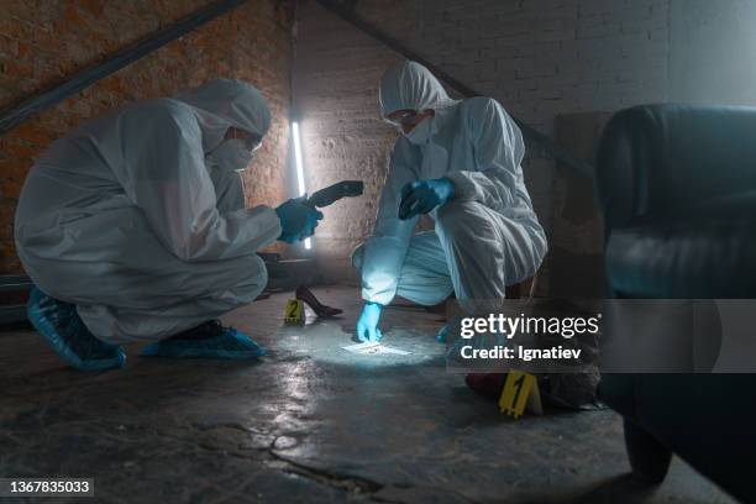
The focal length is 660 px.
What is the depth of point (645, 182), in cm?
108.4
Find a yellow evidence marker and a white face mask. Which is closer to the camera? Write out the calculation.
Yellow evidence marker: pixel (520, 394), depth ≈ 143.6 cm
White face mask: pixel (231, 155), depth ≈ 200.1 cm
Comparison: 143.6 < 200.1
Closer: yellow evidence marker
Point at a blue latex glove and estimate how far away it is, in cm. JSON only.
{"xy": [424, 197], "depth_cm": 188.7}
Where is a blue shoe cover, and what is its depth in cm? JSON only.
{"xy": [208, 346], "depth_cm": 194.8}
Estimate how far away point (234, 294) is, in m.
1.941
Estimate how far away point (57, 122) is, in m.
2.738
